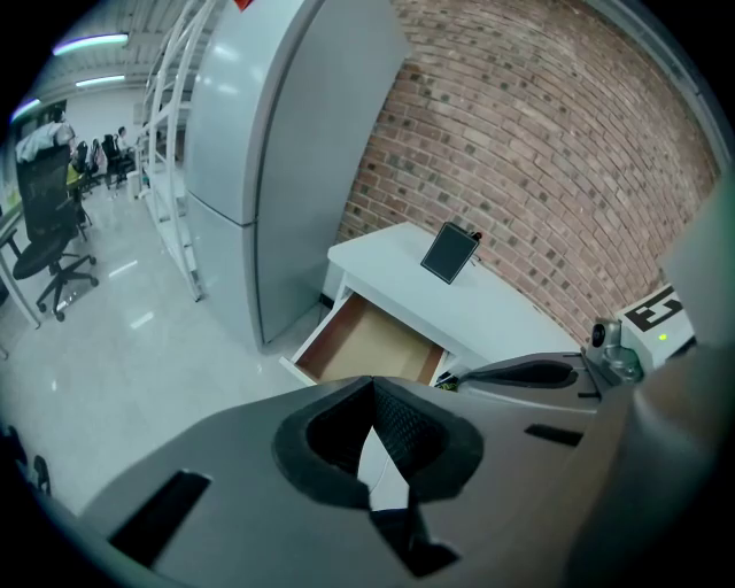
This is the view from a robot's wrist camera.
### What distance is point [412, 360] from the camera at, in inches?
18.8 in

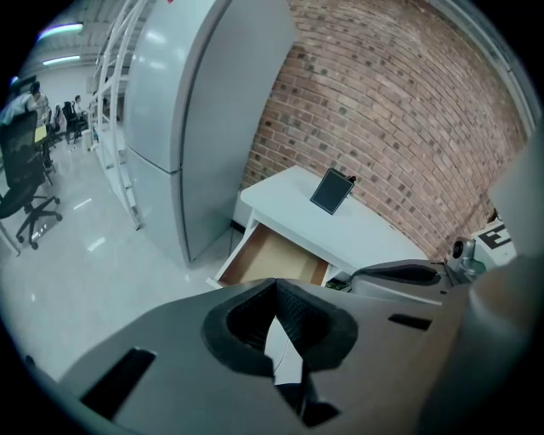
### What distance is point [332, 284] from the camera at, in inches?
37.3 in

